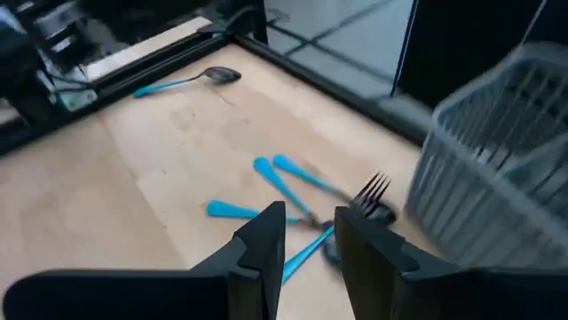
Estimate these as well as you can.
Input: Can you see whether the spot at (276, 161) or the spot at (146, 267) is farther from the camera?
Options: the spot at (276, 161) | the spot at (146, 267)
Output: the spot at (276, 161)
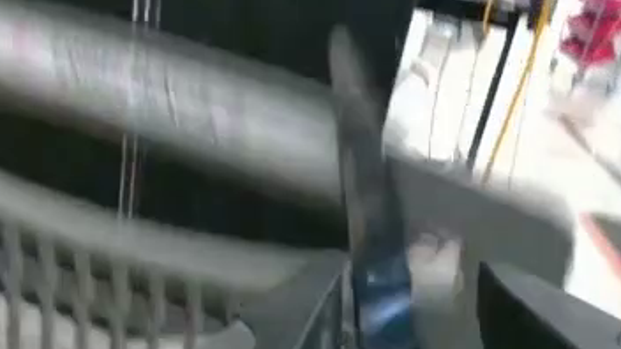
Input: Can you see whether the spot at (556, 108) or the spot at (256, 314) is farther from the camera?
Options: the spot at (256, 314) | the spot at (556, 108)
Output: the spot at (556, 108)
